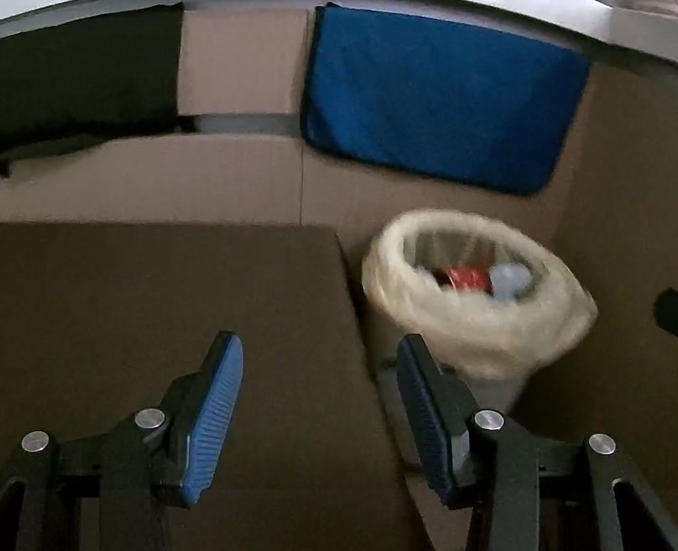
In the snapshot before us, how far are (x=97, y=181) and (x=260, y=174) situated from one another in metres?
0.228

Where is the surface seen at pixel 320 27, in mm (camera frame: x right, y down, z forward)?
(-18, -269, 377)

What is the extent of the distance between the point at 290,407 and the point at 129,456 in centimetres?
23.6

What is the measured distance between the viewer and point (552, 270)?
42.9cm

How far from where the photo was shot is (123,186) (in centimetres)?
46.8

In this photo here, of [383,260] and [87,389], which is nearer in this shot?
[87,389]

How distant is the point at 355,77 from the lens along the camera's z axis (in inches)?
16.30

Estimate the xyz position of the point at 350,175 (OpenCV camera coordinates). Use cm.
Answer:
(1.5, -12.6, 49.6)

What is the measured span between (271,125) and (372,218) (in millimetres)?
183

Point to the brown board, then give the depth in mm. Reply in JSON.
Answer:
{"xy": [108, 350], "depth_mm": 306}

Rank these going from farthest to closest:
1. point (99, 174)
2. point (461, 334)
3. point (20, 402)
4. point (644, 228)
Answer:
point (99, 174) → point (644, 228) → point (461, 334) → point (20, 402)

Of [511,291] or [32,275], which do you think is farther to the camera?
[511,291]

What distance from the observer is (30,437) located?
6.3 cm

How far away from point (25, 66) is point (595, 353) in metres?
0.867

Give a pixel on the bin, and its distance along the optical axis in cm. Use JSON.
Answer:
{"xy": [479, 298], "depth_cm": 36.6}

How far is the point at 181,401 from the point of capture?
0.281 ft

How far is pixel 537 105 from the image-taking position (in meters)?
0.449

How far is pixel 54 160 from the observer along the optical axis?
0.430m

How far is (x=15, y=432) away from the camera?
0.706 ft
